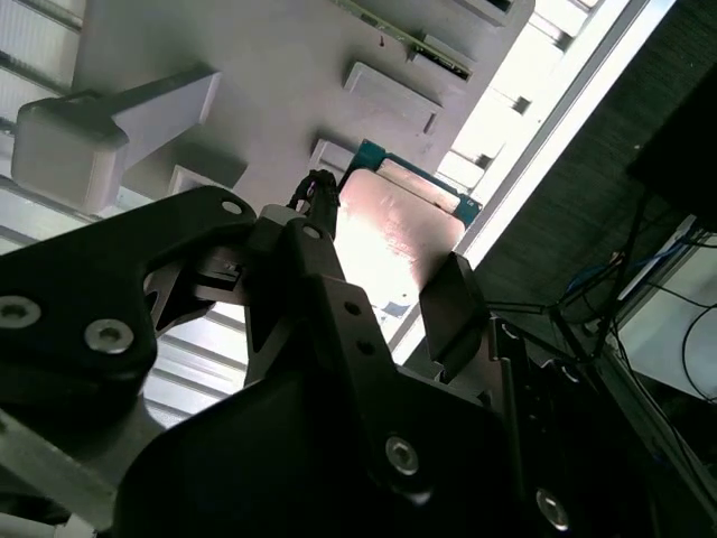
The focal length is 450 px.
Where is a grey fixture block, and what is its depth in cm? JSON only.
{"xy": [387, 94], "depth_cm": 25.0}
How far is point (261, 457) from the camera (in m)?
0.06
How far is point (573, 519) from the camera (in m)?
0.07
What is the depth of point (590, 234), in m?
1.23
